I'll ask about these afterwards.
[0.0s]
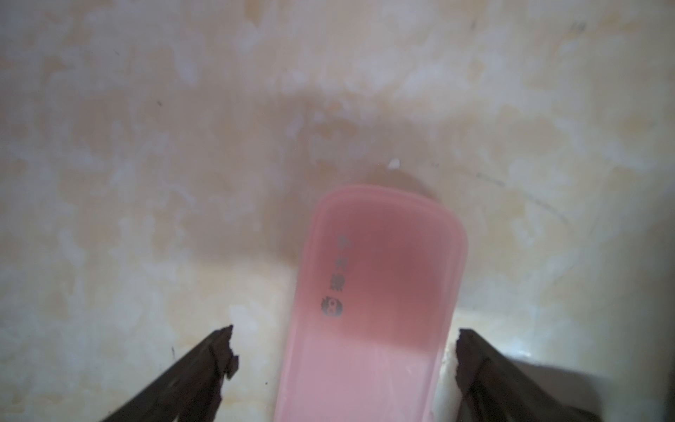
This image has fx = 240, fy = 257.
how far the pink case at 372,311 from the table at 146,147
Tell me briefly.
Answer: About 16.2 cm apart.
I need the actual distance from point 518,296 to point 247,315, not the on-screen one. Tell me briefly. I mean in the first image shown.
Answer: Estimated: 14.7 cm.
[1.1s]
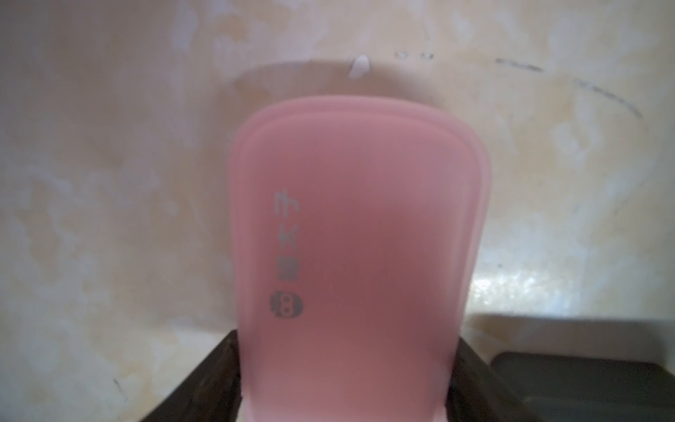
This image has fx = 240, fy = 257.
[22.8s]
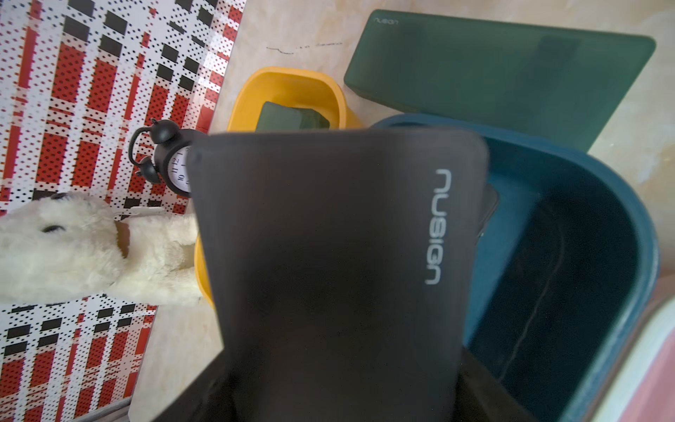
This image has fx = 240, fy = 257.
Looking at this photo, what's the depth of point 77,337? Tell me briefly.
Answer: Estimated at 44.3 cm.
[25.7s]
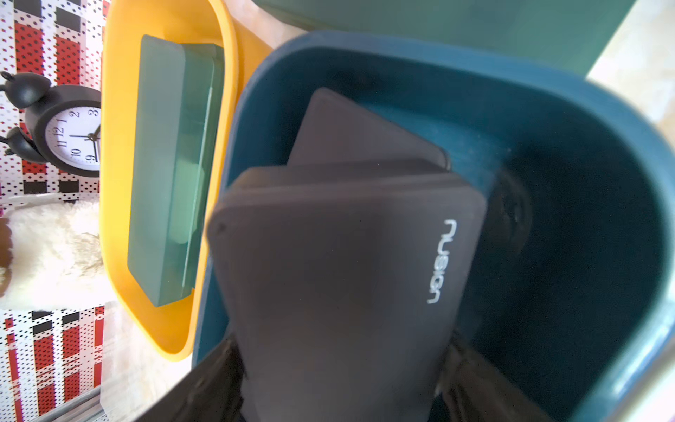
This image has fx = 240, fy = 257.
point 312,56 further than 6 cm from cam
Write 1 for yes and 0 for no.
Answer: 1
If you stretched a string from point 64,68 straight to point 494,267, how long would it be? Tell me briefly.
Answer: About 55.2 cm, straight-line.
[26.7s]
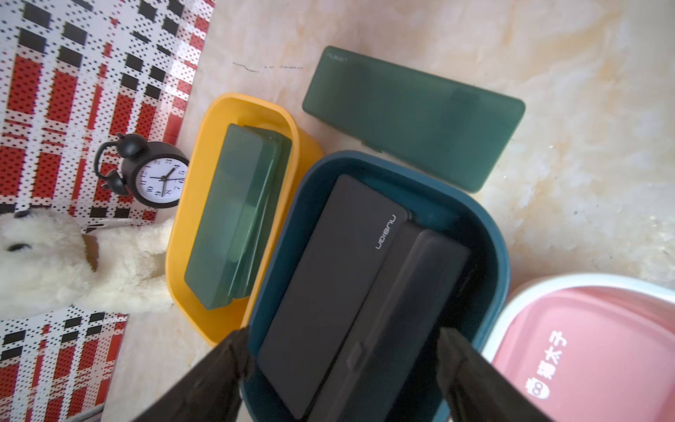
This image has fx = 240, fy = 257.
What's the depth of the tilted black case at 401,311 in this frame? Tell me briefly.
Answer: Estimated at 15.9 cm.
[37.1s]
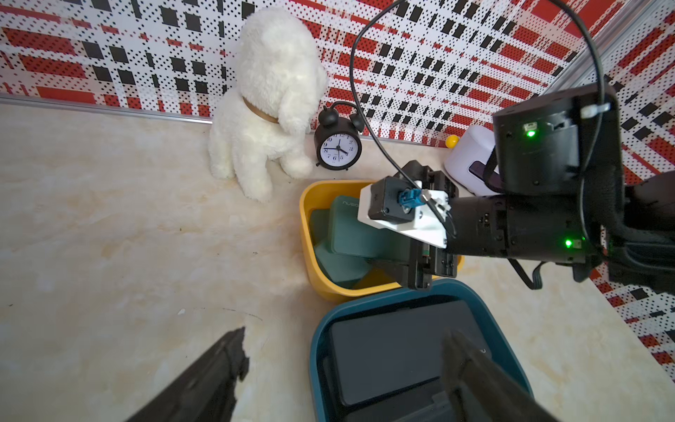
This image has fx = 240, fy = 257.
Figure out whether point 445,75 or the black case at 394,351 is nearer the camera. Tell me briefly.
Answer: I'd say the black case at 394,351.
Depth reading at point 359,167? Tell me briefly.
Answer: I'd say 50.5 cm.
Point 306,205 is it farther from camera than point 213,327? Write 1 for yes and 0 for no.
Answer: 1
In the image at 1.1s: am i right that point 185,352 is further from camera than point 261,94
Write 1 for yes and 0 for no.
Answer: 1
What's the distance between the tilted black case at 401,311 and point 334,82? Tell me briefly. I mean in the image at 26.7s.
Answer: Close to 20.6 cm.
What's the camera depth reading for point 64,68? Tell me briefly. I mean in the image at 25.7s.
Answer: About 33.0 cm.
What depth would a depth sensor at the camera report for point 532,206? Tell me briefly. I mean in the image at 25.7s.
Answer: Maybe 11.3 cm.
